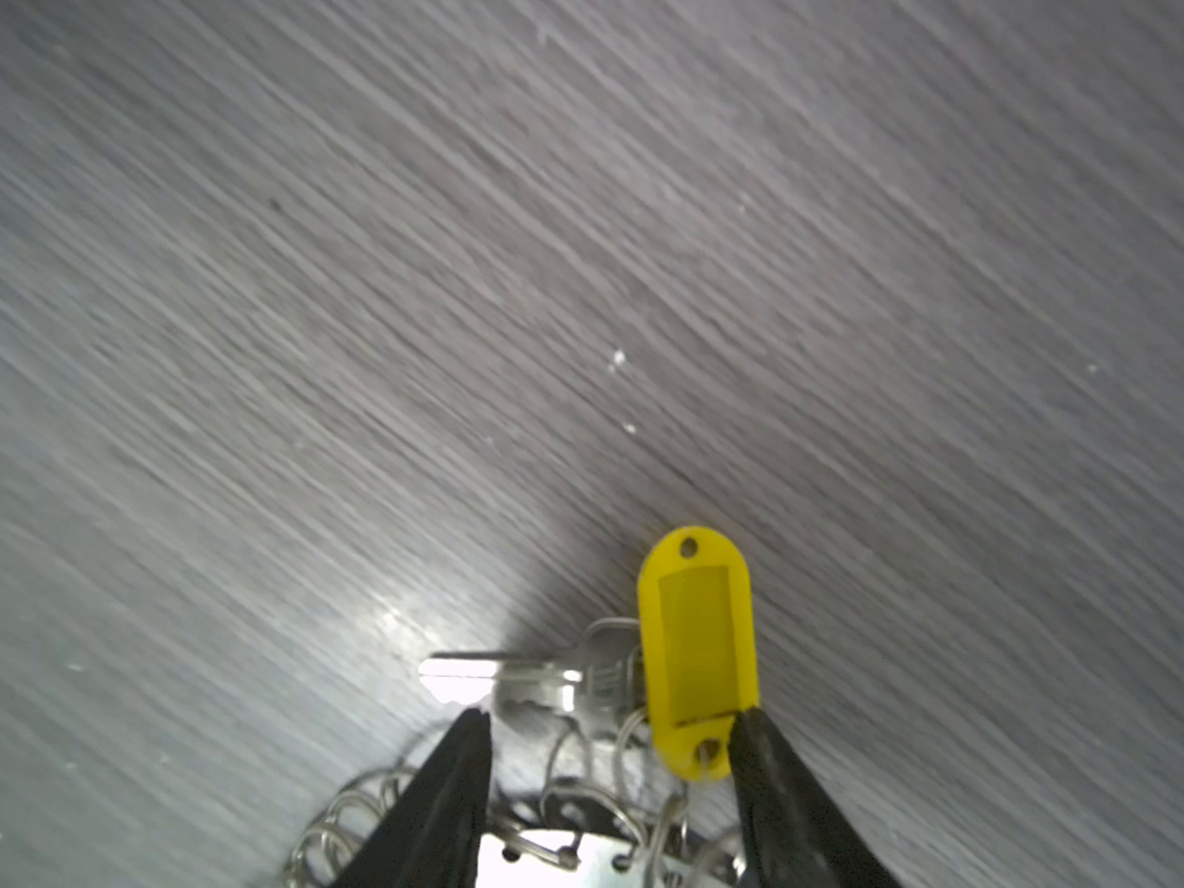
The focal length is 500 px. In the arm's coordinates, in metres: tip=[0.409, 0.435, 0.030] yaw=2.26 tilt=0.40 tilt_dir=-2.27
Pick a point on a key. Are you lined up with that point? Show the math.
Key: at (585, 682)
Going straight down, the gripper lands at: (614, 704)
Error right in the image ~ -0.005 m
Error up in the image ~ 0.004 m
Image right, in the arm's axes = (cos(yaw), sin(yaw)) = (cos(2.26), sin(2.26)) = (-0.636, 0.772)
Image up, in the arm's axes = (-sin(yaw), cos(yaw)) = (-0.772, -0.636)
Move = error right * image right + error up * image up = -0.005 * (-0.636, 0.772) + 0.004 * (-0.772, -0.636) = (0.000, -0.006) m
Target = tip + move = (0.409, 0.435) + (0.000, -0.006) = (0.409, 0.429) m
Distance to move = sqrt(0.000**2 + (-0.006)**2) = 0.006 m
Lined up (within 0.02 m)? 0.006 < 0.02, so yes
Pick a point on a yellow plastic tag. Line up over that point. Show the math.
Yellow plastic tag: at (694, 581)
Going straight down, the gripper lands at: (614, 704)
Error right in the image ~ 0.017 m
Error up in the image ~ 0.026 m
Image right, in the arm's axes = (cos(yaw), sin(yaw)) = (cos(2.26), sin(2.26)) = (-0.636, 0.772)
Image up, in the arm's axes = (-sin(yaw), cos(yaw)) = (-0.772, -0.636)
Move = error right * image right + error up * image up = 0.017 * (-0.636, 0.772) + 0.026 * (-0.772, -0.636) = (-0.031, -0.003) m
Target = tip + move = (0.409, 0.435) + (-0.031, -0.003) = (0.378, 0.432) m
Distance to move = sqrt((-0.031)**2 + (-0.003)**2) = 0.031 m
Lined up to begin with (within 0.02 m)? 0.031 >= 0.02, so no
